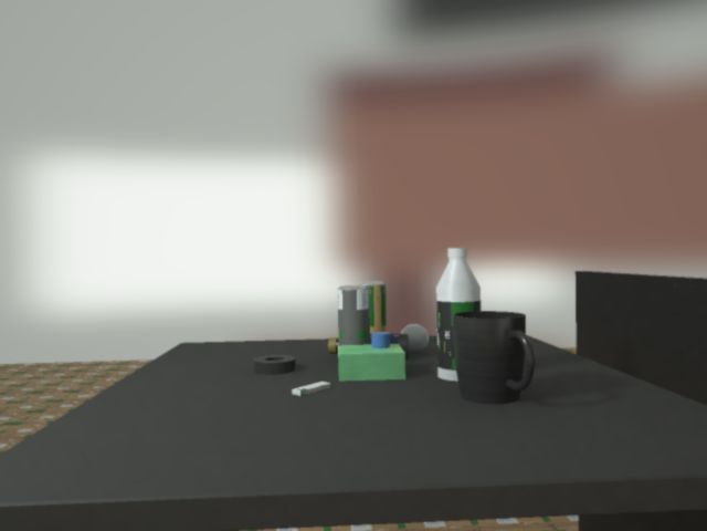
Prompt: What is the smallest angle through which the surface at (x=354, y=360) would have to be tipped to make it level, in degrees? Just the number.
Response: 88

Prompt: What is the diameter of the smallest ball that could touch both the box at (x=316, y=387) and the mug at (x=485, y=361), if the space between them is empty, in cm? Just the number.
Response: 17.8

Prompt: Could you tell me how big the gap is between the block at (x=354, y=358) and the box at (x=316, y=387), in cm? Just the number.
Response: 3.9

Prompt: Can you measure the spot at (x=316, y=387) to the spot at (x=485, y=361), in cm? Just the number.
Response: 23.4

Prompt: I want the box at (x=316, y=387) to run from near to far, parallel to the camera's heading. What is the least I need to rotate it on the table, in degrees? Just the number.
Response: 41

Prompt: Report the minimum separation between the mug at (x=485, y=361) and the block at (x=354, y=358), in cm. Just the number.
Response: 10.5

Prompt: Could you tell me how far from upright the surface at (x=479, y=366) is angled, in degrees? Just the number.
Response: 5

